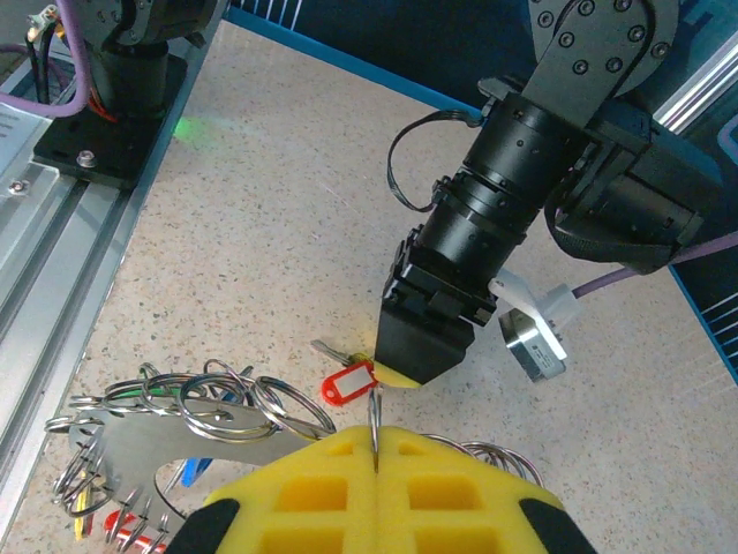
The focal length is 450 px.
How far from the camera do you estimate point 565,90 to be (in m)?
0.213

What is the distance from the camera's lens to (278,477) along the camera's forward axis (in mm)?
70

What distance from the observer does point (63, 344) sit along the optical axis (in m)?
0.266

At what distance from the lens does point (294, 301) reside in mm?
355

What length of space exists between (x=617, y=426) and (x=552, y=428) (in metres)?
0.085

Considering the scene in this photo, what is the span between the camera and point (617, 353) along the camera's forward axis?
49.6 centimetres

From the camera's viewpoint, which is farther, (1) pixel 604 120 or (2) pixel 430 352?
(2) pixel 430 352

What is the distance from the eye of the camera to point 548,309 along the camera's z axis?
0.285m

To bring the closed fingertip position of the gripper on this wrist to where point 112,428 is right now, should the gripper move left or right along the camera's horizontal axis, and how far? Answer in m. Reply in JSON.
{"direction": "left", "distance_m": 0.083}

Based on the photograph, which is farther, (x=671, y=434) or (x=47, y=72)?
(x=671, y=434)

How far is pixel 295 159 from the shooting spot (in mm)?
462

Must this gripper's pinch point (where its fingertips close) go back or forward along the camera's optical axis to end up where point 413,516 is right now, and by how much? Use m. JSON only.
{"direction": "back", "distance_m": 0.034}

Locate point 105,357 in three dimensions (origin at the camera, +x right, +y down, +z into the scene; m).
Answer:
(-0.161, 0.046, 0.272)

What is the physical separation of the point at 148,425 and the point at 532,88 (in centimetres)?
21.9

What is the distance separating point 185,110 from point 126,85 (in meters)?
0.089

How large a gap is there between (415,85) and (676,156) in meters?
0.555

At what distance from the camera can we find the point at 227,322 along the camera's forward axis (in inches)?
12.61

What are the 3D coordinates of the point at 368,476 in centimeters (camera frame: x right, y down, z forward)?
(0.0, 3.0, 7.0)

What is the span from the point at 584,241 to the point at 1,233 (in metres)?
0.362

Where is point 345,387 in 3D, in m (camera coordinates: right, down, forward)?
(-0.018, 0.077, 0.328)

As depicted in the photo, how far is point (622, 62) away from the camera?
0.197 metres

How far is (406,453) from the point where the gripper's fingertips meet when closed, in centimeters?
1.4

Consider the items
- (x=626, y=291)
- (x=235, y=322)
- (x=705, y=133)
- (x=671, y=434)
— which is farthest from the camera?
(x=705, y=133)

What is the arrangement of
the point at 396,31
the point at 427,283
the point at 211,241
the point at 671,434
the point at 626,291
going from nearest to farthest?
the point at 427,283 < the point at 211,241 < the point at 671,434 < the point at 626,291 < the point at 396,31

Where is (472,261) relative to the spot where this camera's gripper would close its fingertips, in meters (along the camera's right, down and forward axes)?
(0.058, -0.046, 0.169)

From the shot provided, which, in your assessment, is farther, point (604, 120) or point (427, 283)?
point (427, 283)

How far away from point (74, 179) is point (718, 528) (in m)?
0.618
